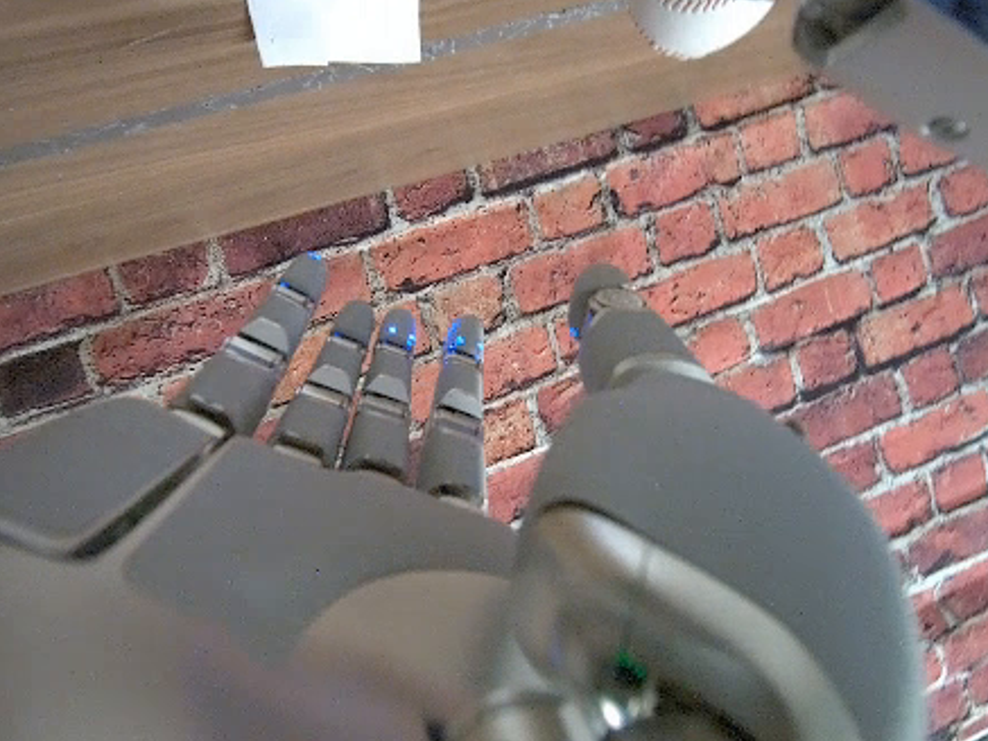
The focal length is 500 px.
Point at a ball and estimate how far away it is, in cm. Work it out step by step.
Position in the image: (704, 14)
Edge pixels: (633, 14), (747, 33)
Size in pixels = √((747 - 633)² + (33 - 14)²) = 116 px
Actual size ≈ 5.4 cm
Depth = focal length · actual size / size in pixels = 500 · 5.4 / 116 = 23.3 cm
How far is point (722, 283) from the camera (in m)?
0.629
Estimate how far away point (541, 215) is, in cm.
59.2
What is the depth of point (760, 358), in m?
0.637
